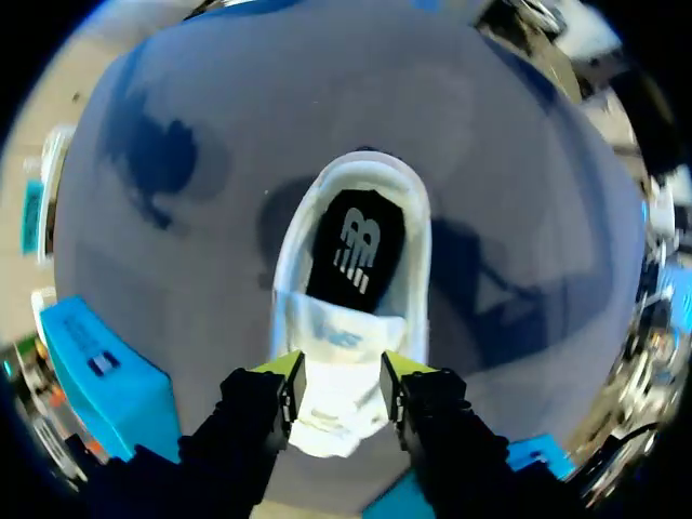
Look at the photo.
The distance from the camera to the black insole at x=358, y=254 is 16.2 cm.
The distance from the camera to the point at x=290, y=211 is 20.5 cm.
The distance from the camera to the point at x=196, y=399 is 24.2 cm.
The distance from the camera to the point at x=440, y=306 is 21.3 cm.
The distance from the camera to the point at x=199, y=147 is 19.8 cm.
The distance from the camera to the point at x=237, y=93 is 18.8 cm.
